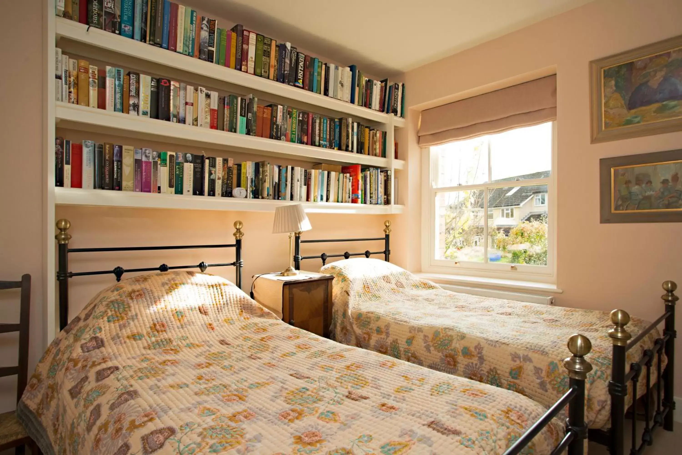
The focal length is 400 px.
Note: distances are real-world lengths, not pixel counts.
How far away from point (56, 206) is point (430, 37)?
272cm

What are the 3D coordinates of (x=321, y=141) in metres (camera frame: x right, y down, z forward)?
(-0.15, -0.67, 3.07)

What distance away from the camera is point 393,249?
3805 millimetres

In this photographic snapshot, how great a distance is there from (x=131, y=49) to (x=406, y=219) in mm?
2486

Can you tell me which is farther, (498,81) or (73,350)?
(498,81)

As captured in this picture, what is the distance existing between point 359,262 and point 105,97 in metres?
1.91

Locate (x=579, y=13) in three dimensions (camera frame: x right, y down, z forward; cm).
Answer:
(159, -143, 264)

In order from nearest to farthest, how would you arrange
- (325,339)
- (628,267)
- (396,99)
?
(325,339)
(628,267)
(396,99)

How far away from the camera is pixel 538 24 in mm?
2846

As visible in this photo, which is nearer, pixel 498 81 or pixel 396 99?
pixel 498 81

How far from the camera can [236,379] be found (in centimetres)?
141

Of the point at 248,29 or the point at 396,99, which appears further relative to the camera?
the point at 396,99

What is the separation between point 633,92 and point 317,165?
2.17m

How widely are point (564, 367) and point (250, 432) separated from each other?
1.22 metres

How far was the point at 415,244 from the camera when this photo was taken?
3.72 m

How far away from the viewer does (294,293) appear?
248cm

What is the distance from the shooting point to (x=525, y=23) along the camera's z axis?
2865 mm

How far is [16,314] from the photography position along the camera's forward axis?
189 centimetres

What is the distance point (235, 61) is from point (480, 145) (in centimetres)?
211

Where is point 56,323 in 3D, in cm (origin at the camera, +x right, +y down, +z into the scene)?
(-147, 50, 205)

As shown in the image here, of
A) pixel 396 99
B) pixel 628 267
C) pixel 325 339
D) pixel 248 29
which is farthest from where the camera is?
pixel 396 99

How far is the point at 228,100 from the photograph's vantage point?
252 centimetres

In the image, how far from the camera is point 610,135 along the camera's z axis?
250 cm
